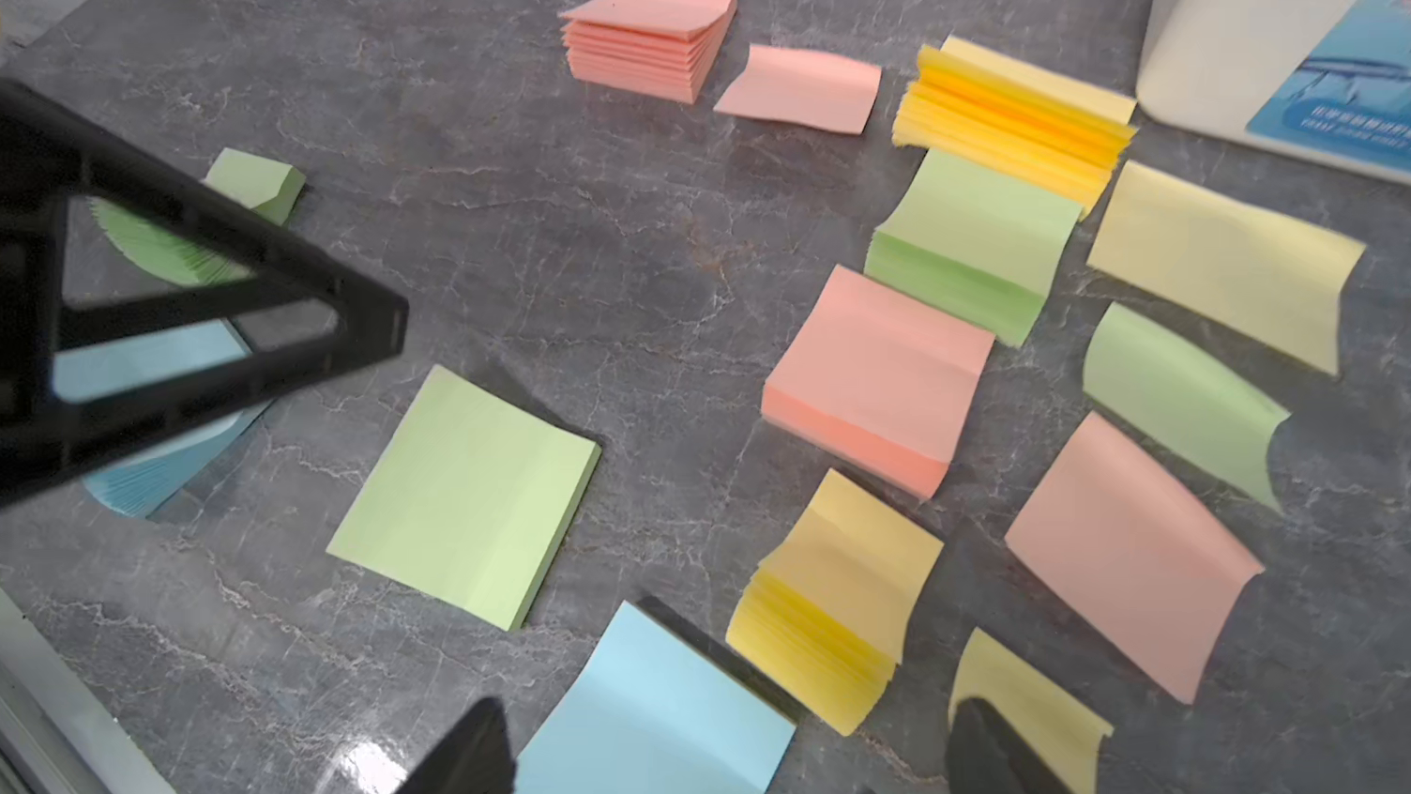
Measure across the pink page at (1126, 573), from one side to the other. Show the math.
Physical size ≈ 6.7 cm
Edges: (1087, 618), (1194, 498)
Apparent size = sqrt((1194 - 1087)^2 + (618 - 498)^2) = 161 px
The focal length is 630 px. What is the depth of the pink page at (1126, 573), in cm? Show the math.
Depth = focal length * physical size / apparent size = 630 * 6.7 / 161 = 26.2 cm
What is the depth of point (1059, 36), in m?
0.369
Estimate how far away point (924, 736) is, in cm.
23.5
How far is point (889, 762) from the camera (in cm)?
23.2
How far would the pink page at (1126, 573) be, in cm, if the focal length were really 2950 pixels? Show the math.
Depth = focal length * physical size / apparent size = 2950 * 6.7 / 161 = 122.8 cm
